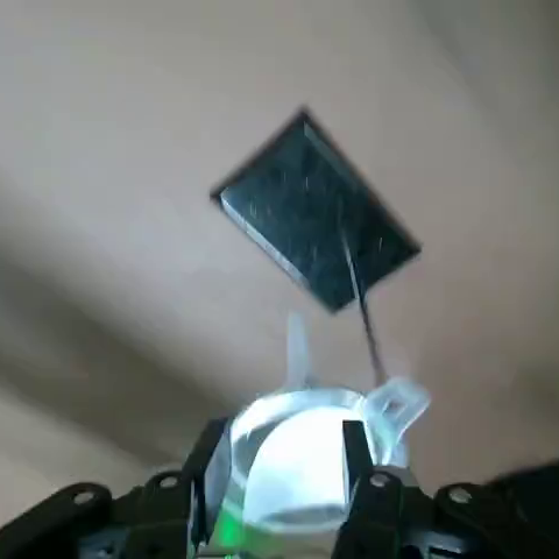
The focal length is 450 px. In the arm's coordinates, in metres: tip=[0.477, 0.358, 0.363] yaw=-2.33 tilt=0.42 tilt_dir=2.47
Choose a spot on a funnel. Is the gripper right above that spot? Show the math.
Funnel: pixel (397, 402)
Spot straight below the gripper: (291, 160)
Error right in the picture ~ 0.044 m
Error up in the picture ~ -0.012 m
Picture right, in the arm's axes = (cos(yaw), sin(yaw)) = (cos(-2.33), sin(-2.33)) = (-0.688, -0.725)
Picture up, in the arm's axes = (-sin(yaw), cos(yaw)) = (0.725, -0.688)
Move = error right * picture right + error up * picture up = 0.044 * (-0.688, -0.725) + (-0.012) * (0.725, -0.688) = (-0.039, -0.024) m
Target = tip + move = (0.477, 0.358) + (-0.039, -0.024) = (0.438, 0.334) m
Distance to move = sqrt((-0.039)**2 + (-0.024)**2) = 0.046 m
Lined up (within 0.02 m)? 0.046 >= 0.02, so no
